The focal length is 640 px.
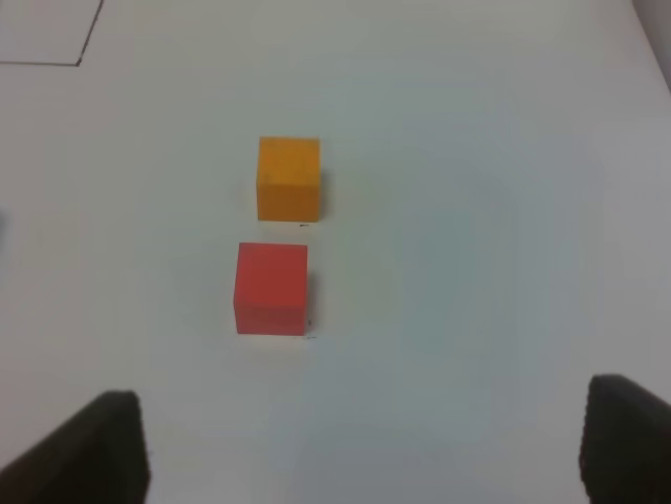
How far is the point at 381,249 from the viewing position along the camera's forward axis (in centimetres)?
43.8

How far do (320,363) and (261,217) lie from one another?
0.115 metres

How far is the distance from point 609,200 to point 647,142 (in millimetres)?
83

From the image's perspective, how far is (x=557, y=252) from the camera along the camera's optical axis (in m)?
0.449

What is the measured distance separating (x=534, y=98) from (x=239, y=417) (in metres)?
0.371

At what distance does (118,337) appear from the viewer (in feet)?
1.249

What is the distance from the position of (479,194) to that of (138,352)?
0.264 metres

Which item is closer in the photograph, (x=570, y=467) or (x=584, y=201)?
(x=570, y=467)

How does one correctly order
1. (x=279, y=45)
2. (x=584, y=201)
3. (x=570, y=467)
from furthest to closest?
(x=279, y=45) > (x=584, y=201) > (x=570, y=467)

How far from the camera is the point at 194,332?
387 mm

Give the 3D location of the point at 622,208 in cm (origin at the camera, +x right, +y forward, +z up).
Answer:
(21.2, 48.0, 3.3)

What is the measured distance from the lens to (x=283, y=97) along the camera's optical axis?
52.6 cm

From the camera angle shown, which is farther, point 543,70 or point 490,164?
point 543,70

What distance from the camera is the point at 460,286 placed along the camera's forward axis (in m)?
0.425

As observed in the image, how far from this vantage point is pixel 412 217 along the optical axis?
1.502 ft

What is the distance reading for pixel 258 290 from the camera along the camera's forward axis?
361 millimetres

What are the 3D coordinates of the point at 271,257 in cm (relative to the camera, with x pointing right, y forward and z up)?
(-3.9, 37.3, -0.3)

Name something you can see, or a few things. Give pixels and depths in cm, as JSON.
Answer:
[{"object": "red cube", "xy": [273, 288], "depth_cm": 36.2}, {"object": "orange cube", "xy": [287, 179], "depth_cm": 41.1}]
